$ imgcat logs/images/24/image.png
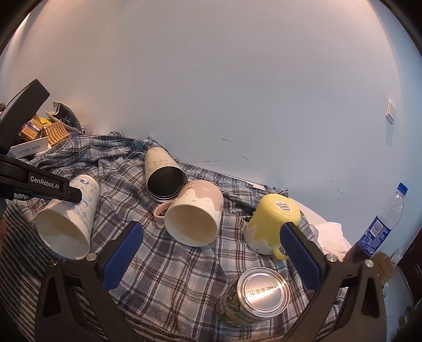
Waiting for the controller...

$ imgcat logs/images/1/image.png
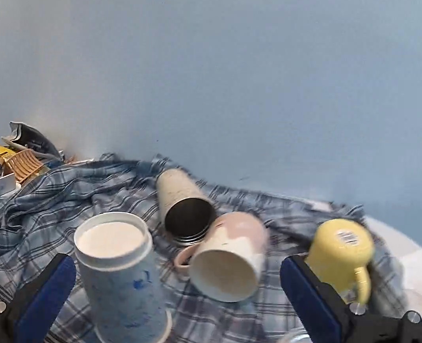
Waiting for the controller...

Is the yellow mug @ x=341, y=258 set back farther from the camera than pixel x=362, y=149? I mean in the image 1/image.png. no
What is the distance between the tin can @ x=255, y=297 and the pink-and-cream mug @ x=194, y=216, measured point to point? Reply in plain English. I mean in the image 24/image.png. Measured in 3D, the distance from the tin can @ x=255, y=297 to the pink-and-cream mug @ x=194, y=216 is 13.6 cm.
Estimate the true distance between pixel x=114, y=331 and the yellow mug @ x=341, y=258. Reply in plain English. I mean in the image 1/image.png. From pixel x=114, y=331 to the yellow mug @ x=341, y=258 it is 25.0 cm.
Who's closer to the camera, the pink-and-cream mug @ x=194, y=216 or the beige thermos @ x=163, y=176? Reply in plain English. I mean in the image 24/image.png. Comparing the pink-and-cream mug @ x=194, y=216 and the beige thermos @ x=163, y=176, the smaller distance from the camera belongs to the pink-and-cream mug.
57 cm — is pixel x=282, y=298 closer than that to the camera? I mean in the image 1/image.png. yes
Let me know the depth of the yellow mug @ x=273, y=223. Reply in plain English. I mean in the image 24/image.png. The estimated depth of the yellow mug @ x=273, y=223 from the camera is 24.2 cm.
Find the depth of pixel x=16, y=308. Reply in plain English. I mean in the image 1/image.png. From the lens, pixel x=16, y=308 is about 5.2 cm away.
